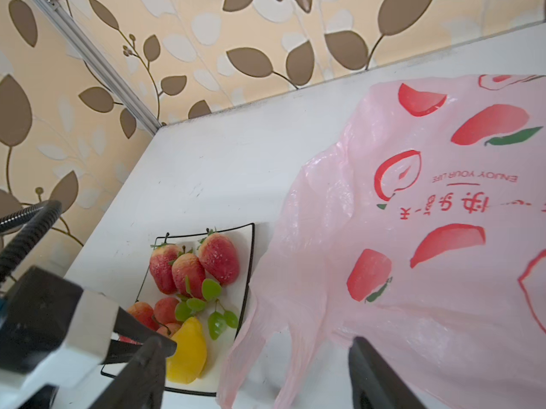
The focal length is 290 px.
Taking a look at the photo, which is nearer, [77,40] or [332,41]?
[332,41]

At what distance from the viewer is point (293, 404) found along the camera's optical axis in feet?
1.023

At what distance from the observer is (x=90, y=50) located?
2.425 feet

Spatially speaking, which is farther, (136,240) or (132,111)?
(132,111)

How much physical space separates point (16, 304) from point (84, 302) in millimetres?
25

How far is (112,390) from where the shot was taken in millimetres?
70

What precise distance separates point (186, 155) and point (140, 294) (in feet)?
1.132

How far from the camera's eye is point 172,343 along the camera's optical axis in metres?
0.237

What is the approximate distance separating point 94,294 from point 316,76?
0.634 m

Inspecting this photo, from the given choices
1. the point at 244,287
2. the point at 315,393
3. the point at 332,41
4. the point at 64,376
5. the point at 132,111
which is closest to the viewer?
the point at 64,376

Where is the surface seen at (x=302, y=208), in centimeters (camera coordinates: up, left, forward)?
(-0.3, -3.5, 34.8)

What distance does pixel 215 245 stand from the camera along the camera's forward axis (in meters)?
0.411

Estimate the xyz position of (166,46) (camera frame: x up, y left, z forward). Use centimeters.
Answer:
(37.5, 26.9, 69.0)

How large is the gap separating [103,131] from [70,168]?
5.60 inches

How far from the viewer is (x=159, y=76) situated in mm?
772

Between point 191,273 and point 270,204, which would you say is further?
point 270,204

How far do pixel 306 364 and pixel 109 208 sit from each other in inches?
25.68

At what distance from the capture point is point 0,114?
594mm

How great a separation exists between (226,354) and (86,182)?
2.135 feet

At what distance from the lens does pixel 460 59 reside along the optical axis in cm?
49.3

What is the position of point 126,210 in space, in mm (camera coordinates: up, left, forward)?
(-13, 362, 688)

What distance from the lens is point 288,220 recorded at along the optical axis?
34.7cm

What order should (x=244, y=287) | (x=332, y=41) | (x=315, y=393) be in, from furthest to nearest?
(x=332, y=41), (x=244, y=287), (x=315, y=393)
